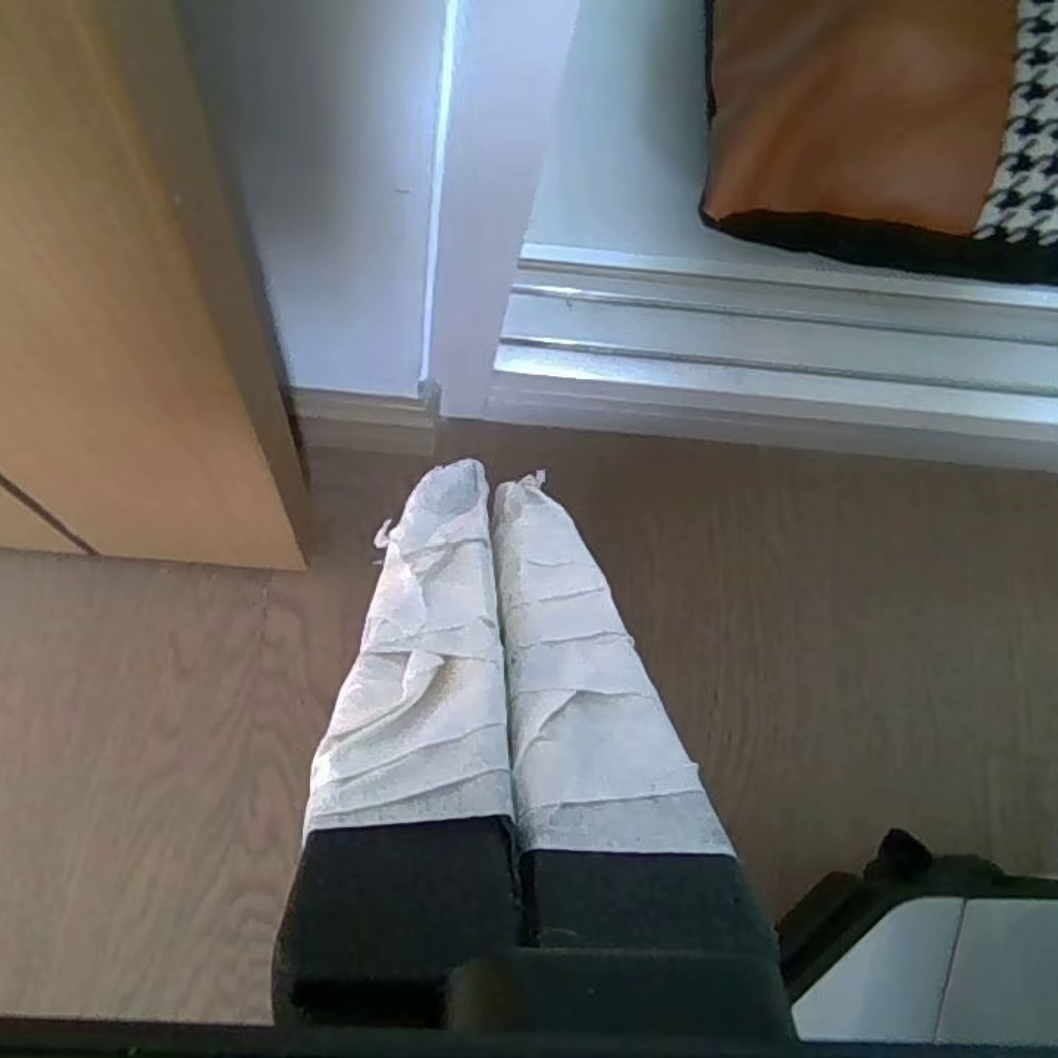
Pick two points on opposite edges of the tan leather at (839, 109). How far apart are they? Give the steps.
Real size: about 17.8 cm
Endpoints: (717, 103), (1004, 118)
Apparent size = sqrt((1004 - 717)^2 + (118 - 103)^2) = 287 px
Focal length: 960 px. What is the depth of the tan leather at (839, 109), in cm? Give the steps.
Distance from the camera = focal length * real size / apparent size = 960 * 17.8 / 287 = 59.5 cm
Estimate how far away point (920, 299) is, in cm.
71.4
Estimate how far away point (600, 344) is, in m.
0.707
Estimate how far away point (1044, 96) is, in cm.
60.4
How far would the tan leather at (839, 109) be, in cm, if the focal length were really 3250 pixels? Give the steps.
Distance from the camera = focal length * real size / apparent size = 3250 * 17.8 / 287 = 201.6 cm
